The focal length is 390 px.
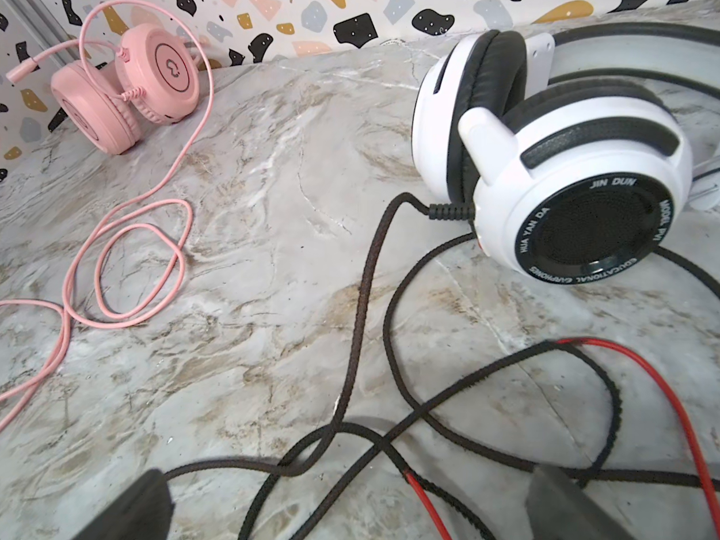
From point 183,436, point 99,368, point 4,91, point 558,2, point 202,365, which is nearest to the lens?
point 183,436

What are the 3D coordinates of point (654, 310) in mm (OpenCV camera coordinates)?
(156, 20, 211)

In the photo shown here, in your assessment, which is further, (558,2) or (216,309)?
(558,2)

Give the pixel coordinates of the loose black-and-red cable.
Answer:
(470, 379)

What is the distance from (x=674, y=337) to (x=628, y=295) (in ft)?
0.093

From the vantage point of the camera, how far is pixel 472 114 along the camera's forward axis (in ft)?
0.568

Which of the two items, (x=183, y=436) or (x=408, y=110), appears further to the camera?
(x=408, y=110)

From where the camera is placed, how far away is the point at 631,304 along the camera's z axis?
0.215 meters

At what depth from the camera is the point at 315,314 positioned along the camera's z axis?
269mm

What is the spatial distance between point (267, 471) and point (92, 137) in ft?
1.449

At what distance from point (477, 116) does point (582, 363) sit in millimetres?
130

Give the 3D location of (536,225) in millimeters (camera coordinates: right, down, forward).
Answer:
(81, -19, 182)

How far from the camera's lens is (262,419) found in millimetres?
236

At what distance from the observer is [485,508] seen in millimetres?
182

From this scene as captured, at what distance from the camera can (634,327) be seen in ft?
0.684

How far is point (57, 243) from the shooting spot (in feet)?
1.358

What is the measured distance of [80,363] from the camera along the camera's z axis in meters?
0.304

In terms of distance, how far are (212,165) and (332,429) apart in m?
0.308
